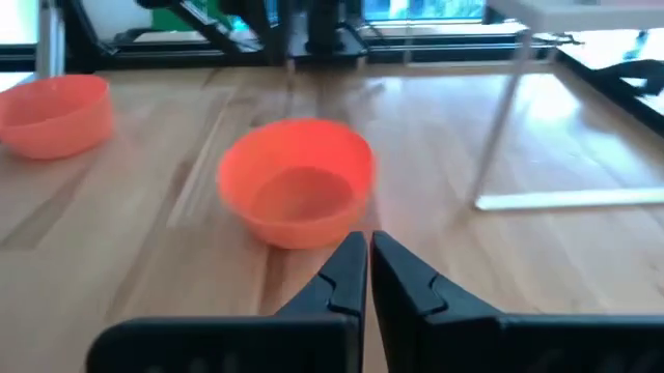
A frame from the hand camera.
[request] Check if the point at x=17, y=262 is closer to camera than the point at x=417, y=133.
[reply] Yep
[request] Tell me the distance from the camera to the point at x=429, y=279.
[reply] It's about 7.4 centimeters away.
[request] What distance is the point at x=478, y=69 from the camera at?
[reply] I'd estimate 50.1 centimeters.
[request] Does the camera see the point at x=349, y=126 at a greater distance than the point at x=143, y=77?
[reply] Nope
[request] Find the distance between the point at x=293, y=225 and the camera.
[reply] Maybe 22.7 centimeters.
[request] Give me the direct distance from the point at x=478, y=69 to the point at x=417, y=133.
[reply] Looks like 20.7 centimeters.
